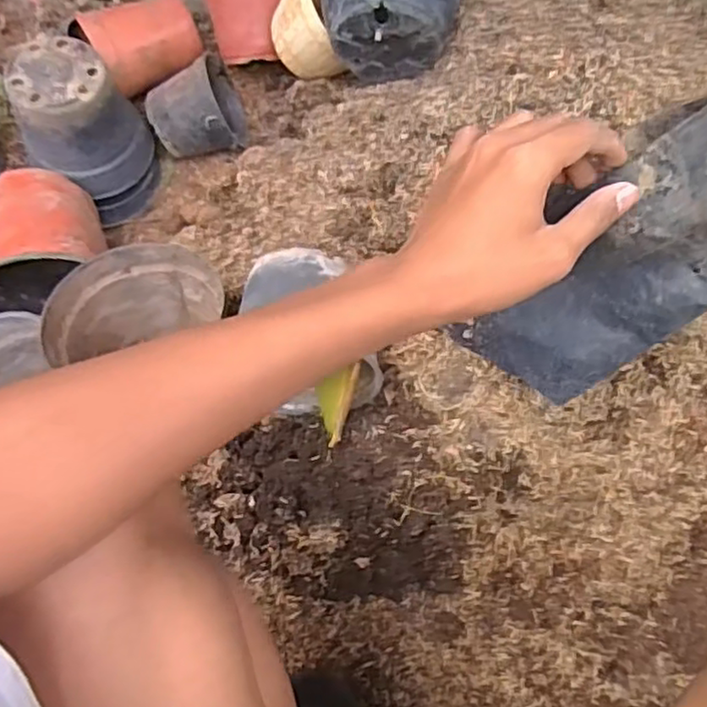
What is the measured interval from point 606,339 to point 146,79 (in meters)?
0.555

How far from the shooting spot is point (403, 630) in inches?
21.89

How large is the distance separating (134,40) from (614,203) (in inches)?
22.17

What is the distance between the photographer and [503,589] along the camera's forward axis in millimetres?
532

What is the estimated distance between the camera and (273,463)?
0.584 meters

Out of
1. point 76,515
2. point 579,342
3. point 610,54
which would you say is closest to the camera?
point 76,515

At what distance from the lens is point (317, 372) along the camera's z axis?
289mm

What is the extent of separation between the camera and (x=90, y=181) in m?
0.678

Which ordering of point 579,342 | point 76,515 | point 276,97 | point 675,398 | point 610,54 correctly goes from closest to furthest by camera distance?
point 76,515
point 579,342
point 675,398
point 610,54
point 276,97

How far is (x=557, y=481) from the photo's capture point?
53.0 cm

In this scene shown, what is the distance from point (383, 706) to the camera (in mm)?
534

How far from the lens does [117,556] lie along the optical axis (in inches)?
11.19

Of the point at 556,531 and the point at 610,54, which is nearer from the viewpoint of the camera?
the point at 556,531

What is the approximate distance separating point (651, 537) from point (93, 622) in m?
0.436

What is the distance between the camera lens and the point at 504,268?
31.1cm

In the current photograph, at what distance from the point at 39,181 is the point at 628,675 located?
67.5 centimetres

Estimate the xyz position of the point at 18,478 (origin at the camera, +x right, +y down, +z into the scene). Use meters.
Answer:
(-0.115, 0.044, 0.233)

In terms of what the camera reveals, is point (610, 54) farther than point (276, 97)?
No

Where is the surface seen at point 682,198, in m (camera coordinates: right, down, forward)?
(0.173, -0.080, 0.347)

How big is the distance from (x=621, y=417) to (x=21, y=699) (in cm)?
45.3

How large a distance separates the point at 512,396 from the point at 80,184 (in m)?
0.454

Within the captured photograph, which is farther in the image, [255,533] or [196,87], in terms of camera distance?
[196,87]

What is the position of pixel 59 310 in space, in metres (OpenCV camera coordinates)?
(-0.237, -0.031, 0.562)
